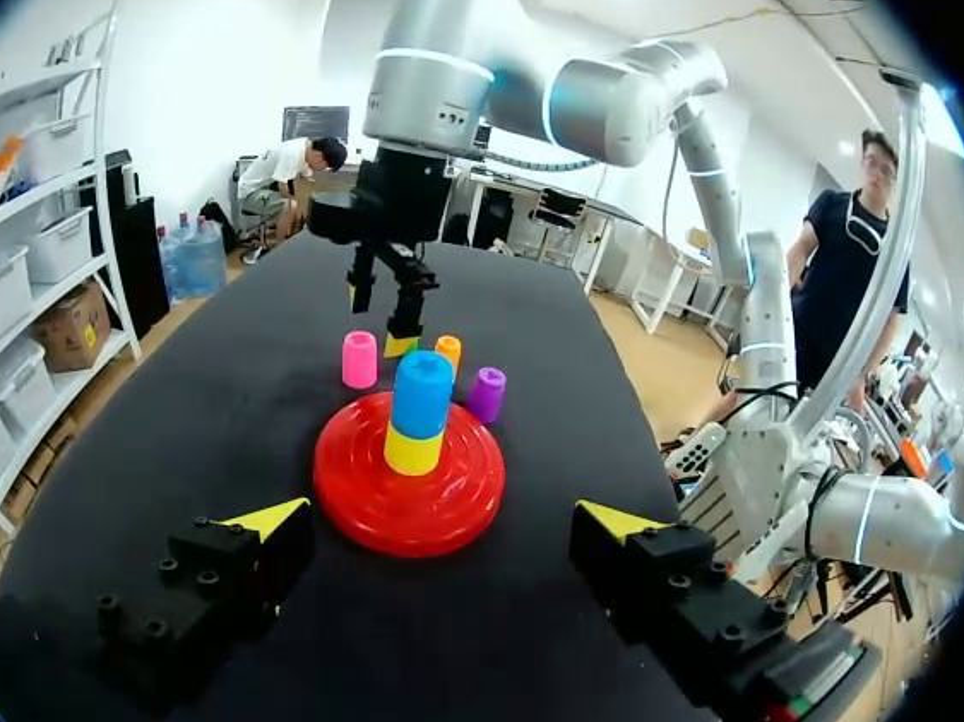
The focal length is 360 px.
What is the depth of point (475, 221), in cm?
249.6
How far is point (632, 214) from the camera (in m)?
2.619
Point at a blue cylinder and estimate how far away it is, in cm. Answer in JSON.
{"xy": [427, 375], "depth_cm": 24.2}
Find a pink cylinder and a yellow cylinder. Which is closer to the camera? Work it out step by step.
Pink cylinder: at (358, 349), depth: about 37.6 cm
Yellow cylinder: at (411, 459), depth: about 28.0 cm
Depths: 28.0 < 37.6
Closer: yellow cylinder
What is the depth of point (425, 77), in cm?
19.8
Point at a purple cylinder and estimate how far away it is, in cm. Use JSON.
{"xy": [487, 392], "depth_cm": 36.8}
